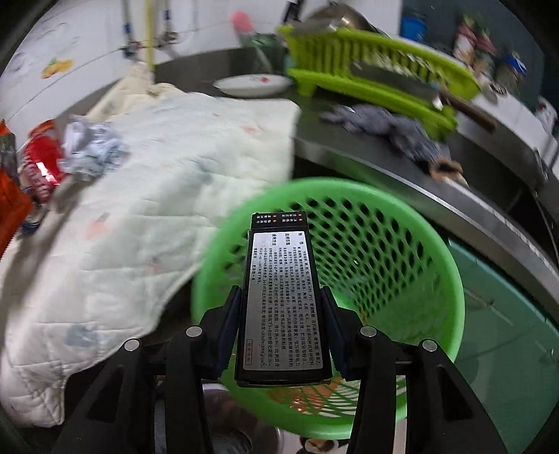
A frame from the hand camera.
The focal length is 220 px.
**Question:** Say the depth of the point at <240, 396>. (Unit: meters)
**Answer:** approx. 0.117m

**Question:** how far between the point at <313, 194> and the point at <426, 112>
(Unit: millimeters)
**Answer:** approx. 290mm

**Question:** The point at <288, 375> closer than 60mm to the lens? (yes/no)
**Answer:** no

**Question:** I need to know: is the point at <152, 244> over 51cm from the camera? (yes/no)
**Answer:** no

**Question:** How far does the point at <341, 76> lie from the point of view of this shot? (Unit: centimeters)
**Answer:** approx. 33.7cm

